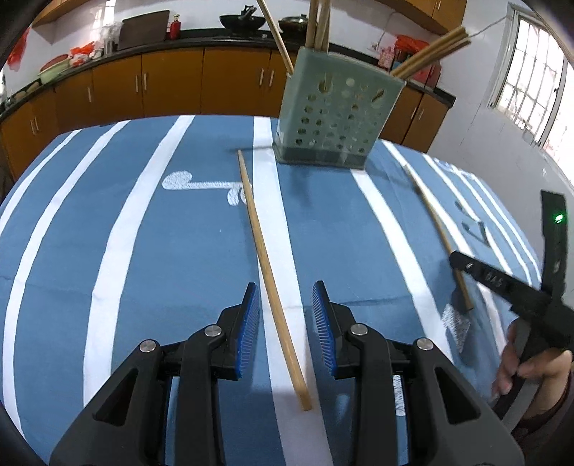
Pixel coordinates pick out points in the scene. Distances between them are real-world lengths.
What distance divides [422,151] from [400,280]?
208.6cm

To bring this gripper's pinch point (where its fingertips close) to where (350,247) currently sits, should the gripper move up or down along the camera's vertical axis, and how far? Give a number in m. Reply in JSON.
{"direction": "up", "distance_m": 0.021}

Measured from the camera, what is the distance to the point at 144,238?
0.159 metres

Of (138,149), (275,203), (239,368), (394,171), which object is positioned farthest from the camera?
(394,171)

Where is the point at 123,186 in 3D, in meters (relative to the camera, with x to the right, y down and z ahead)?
(-0.178, -0.050, 0.192)

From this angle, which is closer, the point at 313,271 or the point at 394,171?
the point at 313,271

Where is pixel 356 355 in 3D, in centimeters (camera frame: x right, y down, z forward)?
(2.5, 4.4, 6.7)

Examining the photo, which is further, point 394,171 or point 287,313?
point 394,171

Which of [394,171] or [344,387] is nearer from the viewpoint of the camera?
[344,387]

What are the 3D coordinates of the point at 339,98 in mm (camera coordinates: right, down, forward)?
(59, -148, 207)

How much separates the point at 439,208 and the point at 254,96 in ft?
4.131

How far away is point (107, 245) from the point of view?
145 millimetres

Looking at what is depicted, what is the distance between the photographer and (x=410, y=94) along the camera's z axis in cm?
124.7

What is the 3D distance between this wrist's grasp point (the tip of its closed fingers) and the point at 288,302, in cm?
2.6

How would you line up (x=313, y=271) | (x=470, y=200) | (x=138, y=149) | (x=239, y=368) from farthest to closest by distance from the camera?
(x=470, y=200) → (x=138, y=149) → (x=313, y=271) → (x=239, y=368)

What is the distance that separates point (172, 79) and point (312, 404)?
1.468m

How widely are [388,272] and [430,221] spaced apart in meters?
0.137

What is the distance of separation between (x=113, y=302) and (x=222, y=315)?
102 mm

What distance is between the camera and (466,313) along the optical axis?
0.167m

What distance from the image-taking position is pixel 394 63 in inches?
54.49

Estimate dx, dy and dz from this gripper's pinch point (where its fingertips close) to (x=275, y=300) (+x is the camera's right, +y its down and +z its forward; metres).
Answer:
(-0.007, 0.013, 0.019)

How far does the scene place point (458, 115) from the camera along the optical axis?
125.9cm

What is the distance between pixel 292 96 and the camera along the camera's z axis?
8.10 inches

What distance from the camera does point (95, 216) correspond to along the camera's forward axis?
0.159 meters

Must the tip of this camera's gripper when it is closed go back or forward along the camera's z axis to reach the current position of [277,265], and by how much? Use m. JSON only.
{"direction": "forward", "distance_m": 0.040}

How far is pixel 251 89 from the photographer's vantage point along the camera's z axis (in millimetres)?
1123

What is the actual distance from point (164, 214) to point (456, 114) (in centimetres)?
217.3
